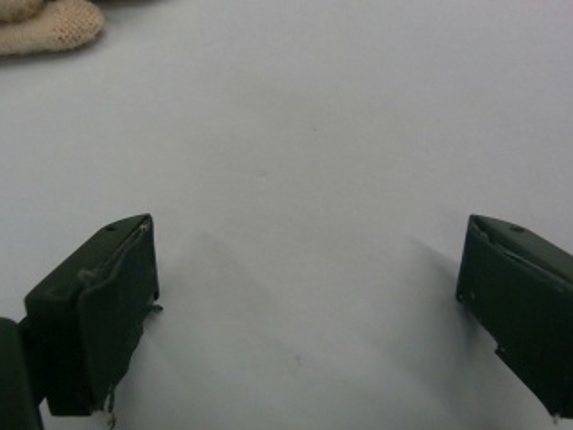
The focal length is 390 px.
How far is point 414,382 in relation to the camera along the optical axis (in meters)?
0.10

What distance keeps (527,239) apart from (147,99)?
122 mm

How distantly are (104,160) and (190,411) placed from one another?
3.16 inches

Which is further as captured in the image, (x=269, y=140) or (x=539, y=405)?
(x=269, y=140)

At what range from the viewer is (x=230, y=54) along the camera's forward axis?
148 millimetres

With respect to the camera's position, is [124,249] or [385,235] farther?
[385,235]

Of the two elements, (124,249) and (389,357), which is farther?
(389,357)

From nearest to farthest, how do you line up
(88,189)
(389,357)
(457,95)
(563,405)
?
(563,405), (389,357), (88,189), (457,95)

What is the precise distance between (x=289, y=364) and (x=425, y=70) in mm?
115

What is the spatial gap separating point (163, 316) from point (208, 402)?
2.4 cm

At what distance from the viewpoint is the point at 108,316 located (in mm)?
64

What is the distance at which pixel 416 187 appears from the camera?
4.79 inches

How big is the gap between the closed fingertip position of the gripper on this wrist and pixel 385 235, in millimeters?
23

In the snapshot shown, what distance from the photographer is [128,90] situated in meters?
0.14

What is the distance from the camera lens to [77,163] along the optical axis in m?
0.12

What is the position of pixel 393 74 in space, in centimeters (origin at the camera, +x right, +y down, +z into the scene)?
(3.9, -5.2, 14.5)

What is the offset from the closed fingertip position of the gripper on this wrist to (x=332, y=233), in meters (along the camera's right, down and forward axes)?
(0.008, -0.001, 0.000)

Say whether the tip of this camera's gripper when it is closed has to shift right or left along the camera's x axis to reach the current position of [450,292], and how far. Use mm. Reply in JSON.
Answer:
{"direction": "right", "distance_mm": 39}

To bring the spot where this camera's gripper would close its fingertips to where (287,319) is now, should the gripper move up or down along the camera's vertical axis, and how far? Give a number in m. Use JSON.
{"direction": "down", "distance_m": 0.021}

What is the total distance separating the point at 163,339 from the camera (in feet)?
0.32

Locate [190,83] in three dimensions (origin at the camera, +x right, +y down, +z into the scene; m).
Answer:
(-0.035, -0.048, 0.140)

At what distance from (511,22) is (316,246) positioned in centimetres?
13.2

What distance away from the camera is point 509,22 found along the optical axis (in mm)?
162

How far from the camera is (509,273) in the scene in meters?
0.07

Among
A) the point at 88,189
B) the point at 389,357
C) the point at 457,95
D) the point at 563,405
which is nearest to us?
the point at 563,405

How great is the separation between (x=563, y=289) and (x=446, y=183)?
2.49 inches

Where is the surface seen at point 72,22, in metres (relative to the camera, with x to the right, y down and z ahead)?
(-0.080, -0.072, 0.143)
